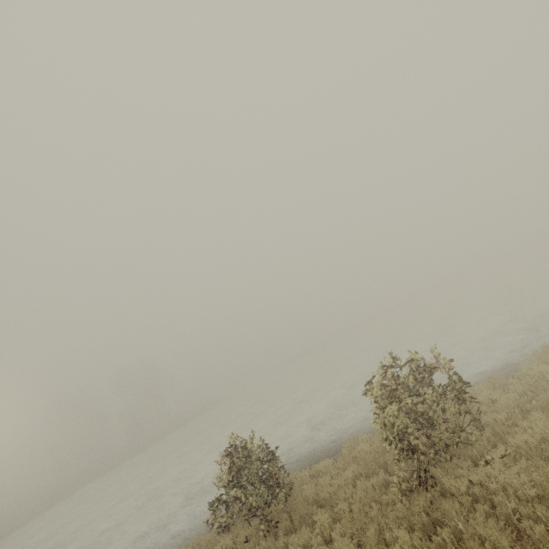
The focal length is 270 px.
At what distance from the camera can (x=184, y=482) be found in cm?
1686

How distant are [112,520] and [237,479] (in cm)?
1473

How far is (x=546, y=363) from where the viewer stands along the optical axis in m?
8.64

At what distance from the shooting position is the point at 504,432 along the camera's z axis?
6.93 metres

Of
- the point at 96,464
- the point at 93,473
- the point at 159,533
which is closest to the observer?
the point at 159,533

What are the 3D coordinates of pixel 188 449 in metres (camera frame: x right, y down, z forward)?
(-8.08, 16.44, 25.72)

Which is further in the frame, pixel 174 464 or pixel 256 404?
pixel 256 404

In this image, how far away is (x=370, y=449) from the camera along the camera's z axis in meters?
8.80

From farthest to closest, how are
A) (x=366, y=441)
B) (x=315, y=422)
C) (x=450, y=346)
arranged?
(x=450, y=346)
(x=315, y=422)
(x=366, y=441)

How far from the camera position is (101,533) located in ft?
50.0

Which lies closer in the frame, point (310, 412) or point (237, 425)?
point (310, 412)

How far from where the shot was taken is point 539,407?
6.80 metres

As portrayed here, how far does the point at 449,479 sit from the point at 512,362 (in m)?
7.34

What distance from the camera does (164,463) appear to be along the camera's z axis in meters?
24.9

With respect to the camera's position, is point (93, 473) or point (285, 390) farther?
point (93, 473)

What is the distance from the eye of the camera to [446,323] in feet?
84.1

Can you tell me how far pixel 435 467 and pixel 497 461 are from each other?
1.39 m

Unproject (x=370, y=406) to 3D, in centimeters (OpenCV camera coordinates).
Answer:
(485, 667, 1391)
